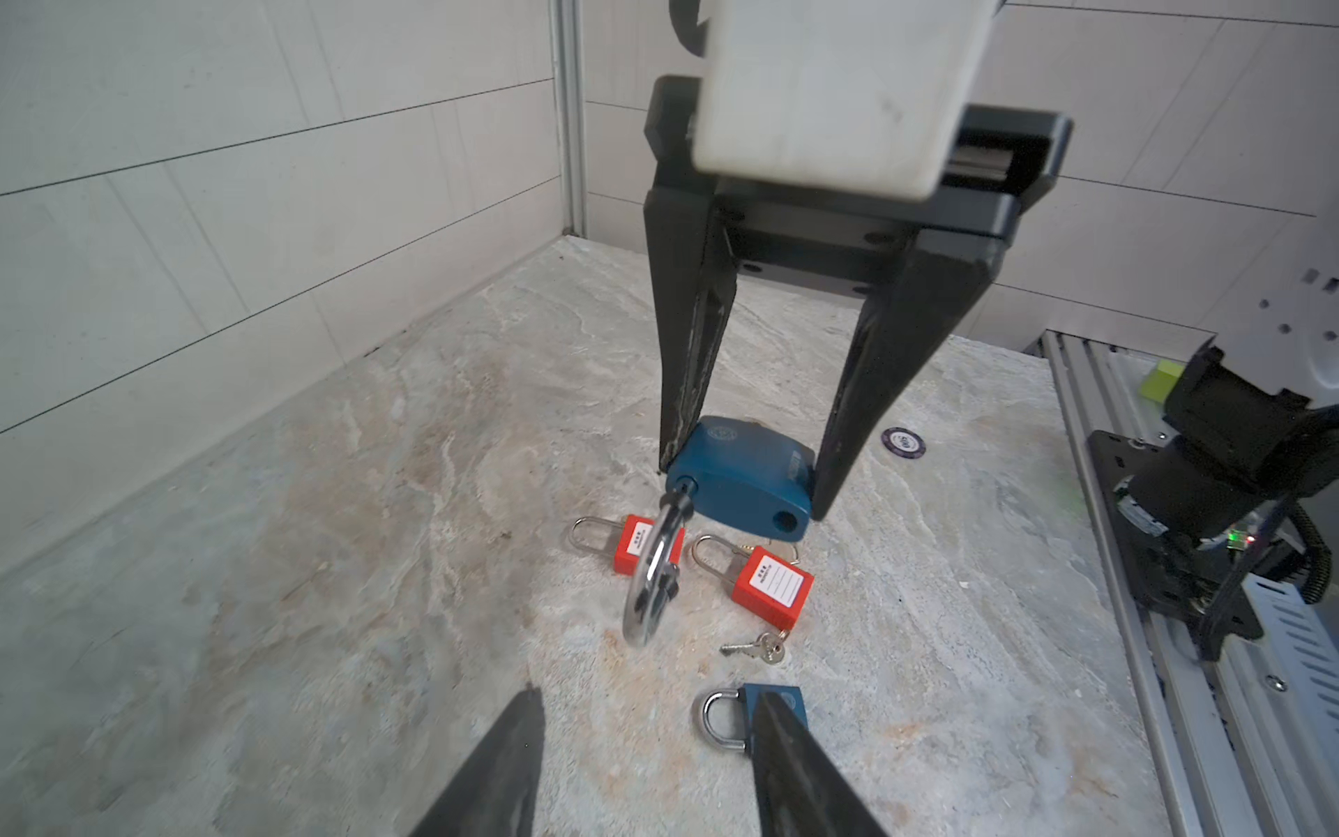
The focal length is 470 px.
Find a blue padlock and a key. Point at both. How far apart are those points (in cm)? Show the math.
Blue padlock: at (746, 469), depth: about 14.1 cm
Key: at (769, 646), depth: about 31.4 cm
Gap across the image: about 13.1 cm
Depth gap = 31.4 - 14.1 = 17.3 cm
Total distance = sqrt(gap across the image^2 + depth gap^2) = sqrt(13.1^2 + 17.3^2) = 21.7 cm
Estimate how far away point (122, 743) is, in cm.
26.2
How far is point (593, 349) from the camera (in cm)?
55.7
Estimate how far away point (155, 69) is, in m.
0.34
